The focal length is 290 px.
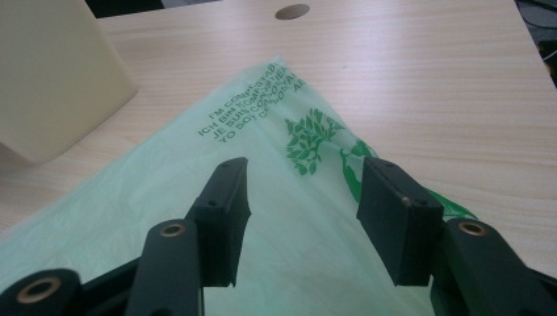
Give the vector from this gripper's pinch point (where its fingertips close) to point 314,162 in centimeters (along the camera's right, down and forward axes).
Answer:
(1.7, -0.6, 9.2)

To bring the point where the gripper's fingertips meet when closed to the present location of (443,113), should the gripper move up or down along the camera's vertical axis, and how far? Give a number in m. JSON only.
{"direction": "up", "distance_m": 0.042}

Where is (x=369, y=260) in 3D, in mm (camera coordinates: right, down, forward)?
(50, 54, 154)

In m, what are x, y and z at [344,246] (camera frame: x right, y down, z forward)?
(0.038, 0.050, 0.162)

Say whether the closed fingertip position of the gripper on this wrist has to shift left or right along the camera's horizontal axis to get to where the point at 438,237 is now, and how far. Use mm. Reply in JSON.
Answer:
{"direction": "right", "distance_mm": 32}

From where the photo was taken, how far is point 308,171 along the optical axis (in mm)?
201

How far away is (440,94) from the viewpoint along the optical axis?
8.96 inches

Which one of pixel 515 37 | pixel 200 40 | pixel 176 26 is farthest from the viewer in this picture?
pixel 176 26

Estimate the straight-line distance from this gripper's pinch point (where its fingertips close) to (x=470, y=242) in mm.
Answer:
61

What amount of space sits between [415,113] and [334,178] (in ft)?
0.286

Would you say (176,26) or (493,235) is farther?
(176,26)

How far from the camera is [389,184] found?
3.31 inches

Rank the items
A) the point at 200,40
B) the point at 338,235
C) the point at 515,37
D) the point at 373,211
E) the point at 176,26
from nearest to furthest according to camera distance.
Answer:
the point at 373,211
the point at 338,235
the point at 515,37
the point at 200,40
the point at 176,26

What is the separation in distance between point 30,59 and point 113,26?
0.372 m

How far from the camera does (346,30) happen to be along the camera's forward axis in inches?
12.99

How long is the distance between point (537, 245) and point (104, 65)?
372 mm

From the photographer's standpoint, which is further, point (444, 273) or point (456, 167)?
point (456, 167)

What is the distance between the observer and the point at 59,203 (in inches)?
9.62

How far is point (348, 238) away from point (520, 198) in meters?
0.099

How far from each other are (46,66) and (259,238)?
249 millimetres

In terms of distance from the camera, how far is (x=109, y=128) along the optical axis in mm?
306

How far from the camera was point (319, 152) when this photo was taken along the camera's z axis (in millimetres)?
205

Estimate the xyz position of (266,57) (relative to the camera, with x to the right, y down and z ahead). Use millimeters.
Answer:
(-13, -118, 331)

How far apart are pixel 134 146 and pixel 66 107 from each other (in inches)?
3.22

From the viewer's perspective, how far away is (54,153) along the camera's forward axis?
0.286m

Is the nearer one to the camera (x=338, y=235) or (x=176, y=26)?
(x=338, y=235)

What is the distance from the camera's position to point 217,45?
383 mm
